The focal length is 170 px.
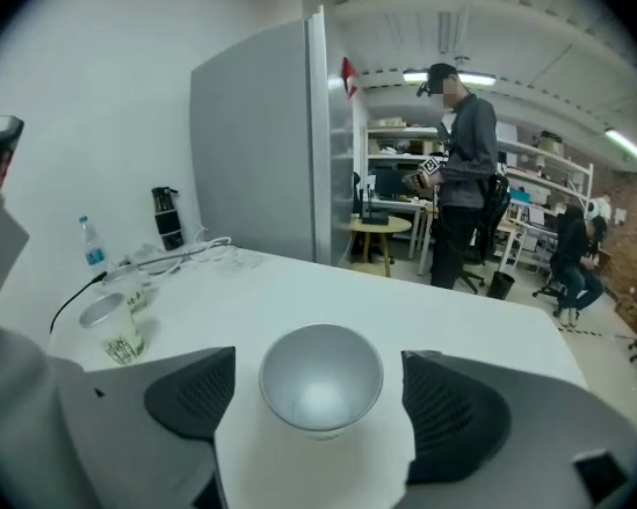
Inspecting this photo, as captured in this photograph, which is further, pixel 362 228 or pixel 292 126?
pixel 362 228

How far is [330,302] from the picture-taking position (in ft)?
1.000

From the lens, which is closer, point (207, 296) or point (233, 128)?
point (207, 296)

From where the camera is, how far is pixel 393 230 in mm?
1056

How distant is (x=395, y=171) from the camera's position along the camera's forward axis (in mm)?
2584

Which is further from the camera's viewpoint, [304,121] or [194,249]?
[194,249]

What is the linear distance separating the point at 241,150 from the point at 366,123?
3.151m

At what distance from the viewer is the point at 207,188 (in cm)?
58.5

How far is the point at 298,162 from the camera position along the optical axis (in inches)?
18.13

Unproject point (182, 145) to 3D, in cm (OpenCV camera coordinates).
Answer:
(-58.5, -48.6, 58.5)

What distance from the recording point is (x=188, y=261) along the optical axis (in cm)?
44.9

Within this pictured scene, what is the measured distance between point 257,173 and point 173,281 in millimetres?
389

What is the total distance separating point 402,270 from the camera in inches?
80.75

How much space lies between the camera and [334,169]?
48.1 cm

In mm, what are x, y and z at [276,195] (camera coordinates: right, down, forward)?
(-126, -181, 514)

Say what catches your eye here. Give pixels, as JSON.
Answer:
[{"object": "cup", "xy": [321, 372]}]

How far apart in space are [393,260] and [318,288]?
216.8cm

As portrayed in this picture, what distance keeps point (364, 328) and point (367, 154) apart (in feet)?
10.185
